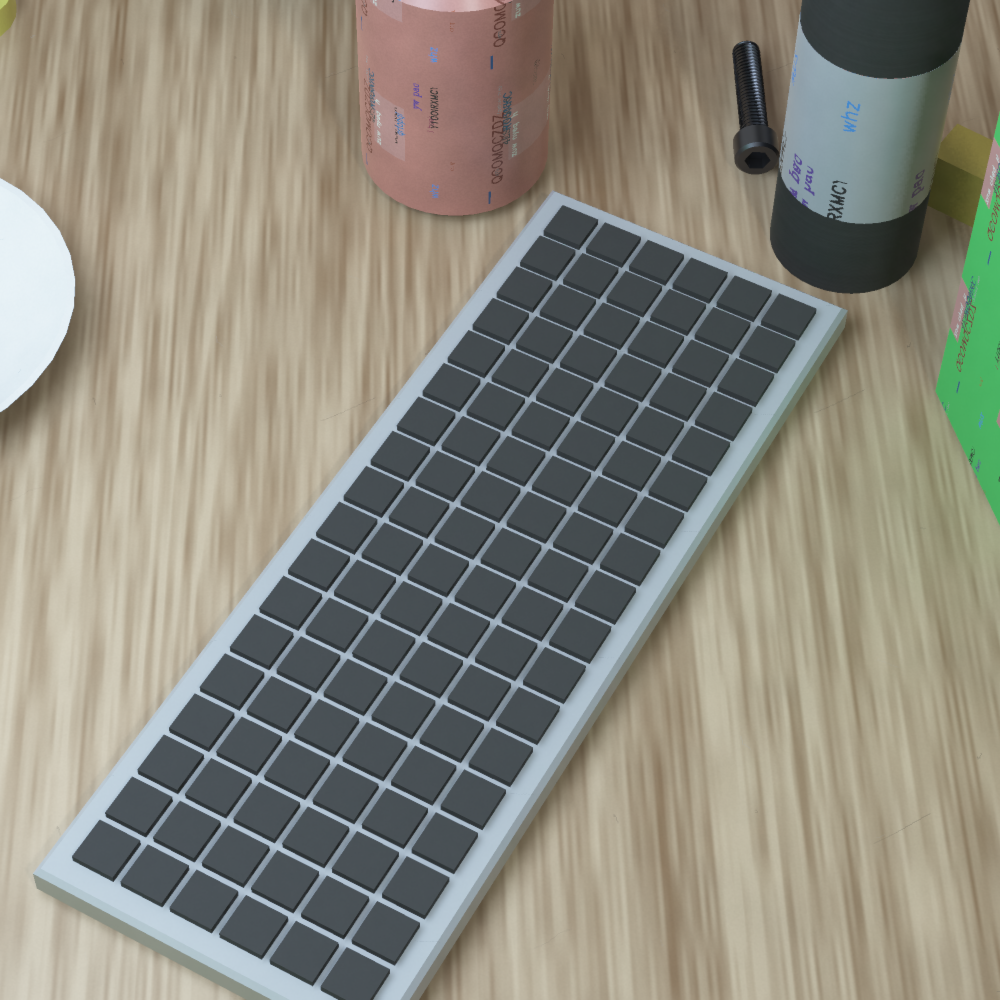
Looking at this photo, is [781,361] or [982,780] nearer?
[982,780]

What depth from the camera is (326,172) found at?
3.454 ft

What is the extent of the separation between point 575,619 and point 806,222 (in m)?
0.201

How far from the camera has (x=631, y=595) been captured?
2.968 feet

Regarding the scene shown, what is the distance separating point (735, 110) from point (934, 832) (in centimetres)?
35.1

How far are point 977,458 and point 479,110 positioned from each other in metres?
0.231

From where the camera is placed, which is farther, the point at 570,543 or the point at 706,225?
the point at 706,225

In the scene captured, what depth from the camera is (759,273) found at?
1022 mm

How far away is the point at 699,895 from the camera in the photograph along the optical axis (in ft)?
2.793

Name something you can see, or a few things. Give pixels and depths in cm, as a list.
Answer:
- block (960, 174): 102.3 cm

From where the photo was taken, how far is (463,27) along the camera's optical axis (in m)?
0.952

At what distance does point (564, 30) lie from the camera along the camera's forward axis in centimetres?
110.7

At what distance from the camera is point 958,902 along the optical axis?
85.1 cm

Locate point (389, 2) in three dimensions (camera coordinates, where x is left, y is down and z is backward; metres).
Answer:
(0.041, -0.185, -0.953)

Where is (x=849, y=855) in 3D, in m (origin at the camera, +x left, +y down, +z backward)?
(-0.117, 0.119, -0.861)

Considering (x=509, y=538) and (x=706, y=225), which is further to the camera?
(x=706, y=225)

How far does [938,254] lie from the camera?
40.54 inches

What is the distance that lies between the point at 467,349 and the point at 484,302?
0.028m
